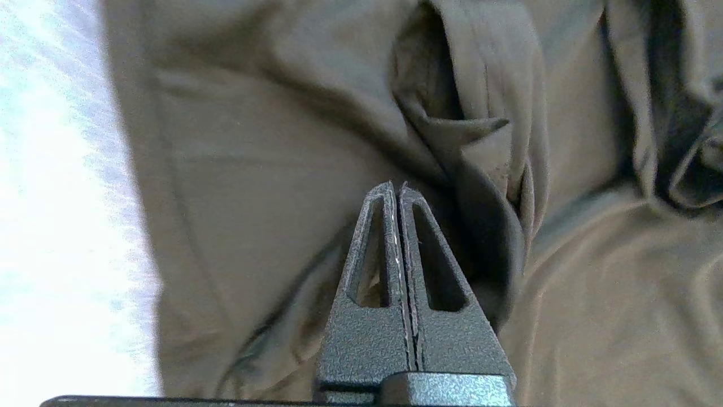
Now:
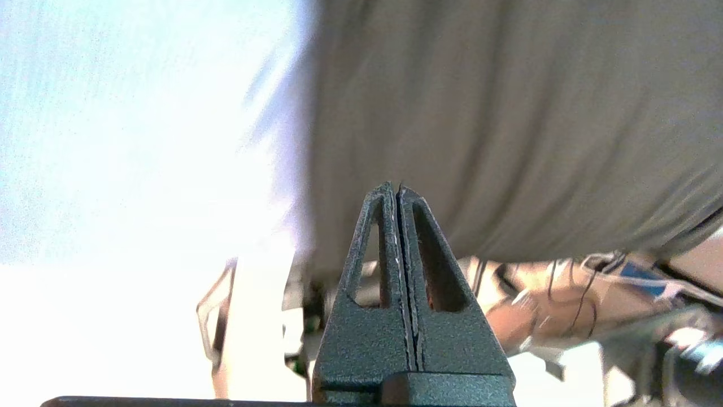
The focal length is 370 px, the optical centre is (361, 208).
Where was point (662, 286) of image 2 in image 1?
out of view
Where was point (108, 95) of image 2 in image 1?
out of view
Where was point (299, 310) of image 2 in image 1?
out of view
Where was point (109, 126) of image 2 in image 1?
out of view
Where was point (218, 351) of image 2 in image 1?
out of view
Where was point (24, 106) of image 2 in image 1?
out of view
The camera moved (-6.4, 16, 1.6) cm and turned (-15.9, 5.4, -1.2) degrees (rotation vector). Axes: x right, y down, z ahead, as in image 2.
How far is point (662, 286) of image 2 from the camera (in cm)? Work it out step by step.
In image 1: out of view, so can't triangulate
Depth: about 107.8 cm
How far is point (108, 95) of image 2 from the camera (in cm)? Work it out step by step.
In image 1: out of view, so can't triangulate
Depth: about 15.4 cm
